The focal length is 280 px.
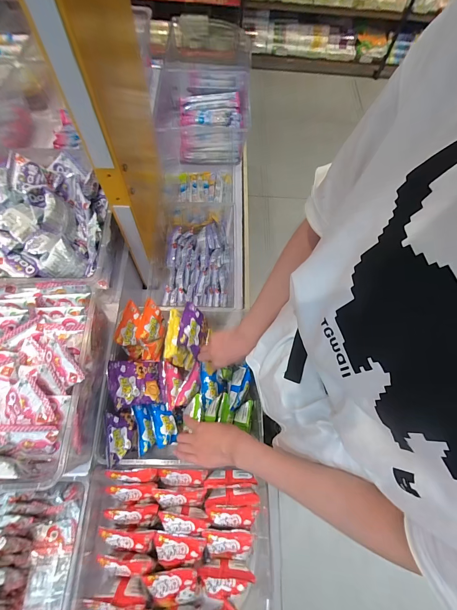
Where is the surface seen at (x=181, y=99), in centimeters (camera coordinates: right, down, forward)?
(-17.7, -78.1, 107.8)

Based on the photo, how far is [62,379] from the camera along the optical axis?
0.41 metres

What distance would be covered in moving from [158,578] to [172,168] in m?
1.08

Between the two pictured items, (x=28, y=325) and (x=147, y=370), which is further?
(x=147, y=370)

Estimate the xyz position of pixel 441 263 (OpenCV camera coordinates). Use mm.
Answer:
(126, -25, 167)

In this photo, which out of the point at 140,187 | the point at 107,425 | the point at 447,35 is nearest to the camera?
the point at 447,35

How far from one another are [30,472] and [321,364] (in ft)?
1.39

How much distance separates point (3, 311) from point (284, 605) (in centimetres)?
169.2

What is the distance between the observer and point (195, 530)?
0.50 meters

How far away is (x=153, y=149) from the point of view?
0.96 m

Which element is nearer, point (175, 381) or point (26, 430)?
point (26, 430)

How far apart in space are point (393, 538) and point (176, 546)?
1.297ft

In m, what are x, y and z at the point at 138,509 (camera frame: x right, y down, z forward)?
(-0.166, 0.377, 0.521)

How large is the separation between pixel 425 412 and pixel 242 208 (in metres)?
0.83

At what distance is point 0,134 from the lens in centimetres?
73.3

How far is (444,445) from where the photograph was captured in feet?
0.57

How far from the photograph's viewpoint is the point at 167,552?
51.3 cm

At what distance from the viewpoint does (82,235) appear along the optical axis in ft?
1.97

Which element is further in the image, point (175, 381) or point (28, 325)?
point (175, 381)

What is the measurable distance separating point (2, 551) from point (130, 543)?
19.6 centimetres

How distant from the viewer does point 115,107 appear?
0.98 meters

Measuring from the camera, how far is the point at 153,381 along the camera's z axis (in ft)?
1.90

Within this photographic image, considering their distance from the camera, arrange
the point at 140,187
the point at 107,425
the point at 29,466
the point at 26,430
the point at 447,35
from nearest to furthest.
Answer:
the point at 447,35 → the point at 26,430 → the point at 29,466 → the point at 107,425 → the point at 140,187
